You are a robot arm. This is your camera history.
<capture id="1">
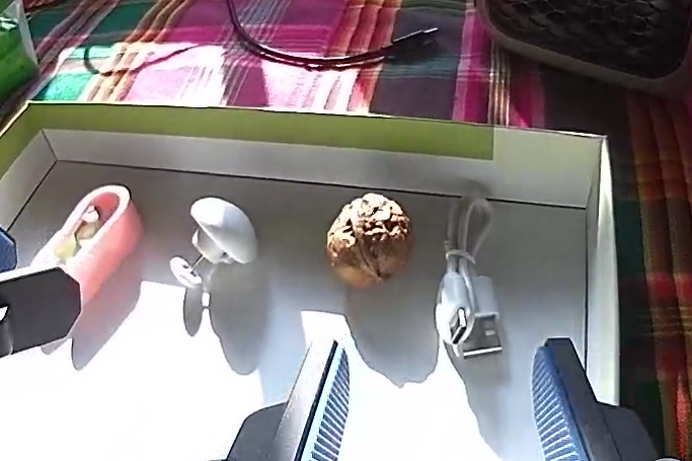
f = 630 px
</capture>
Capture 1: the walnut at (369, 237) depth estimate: 7.5 inches
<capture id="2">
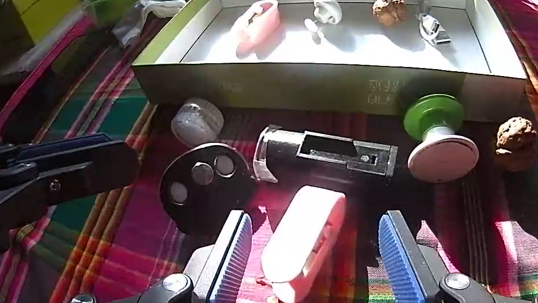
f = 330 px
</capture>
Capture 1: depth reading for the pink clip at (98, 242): 7.8 inches
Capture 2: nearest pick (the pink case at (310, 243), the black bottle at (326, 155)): the pink case
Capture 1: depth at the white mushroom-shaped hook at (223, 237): 7.7 inches
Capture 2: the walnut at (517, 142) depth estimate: 5.3 inches
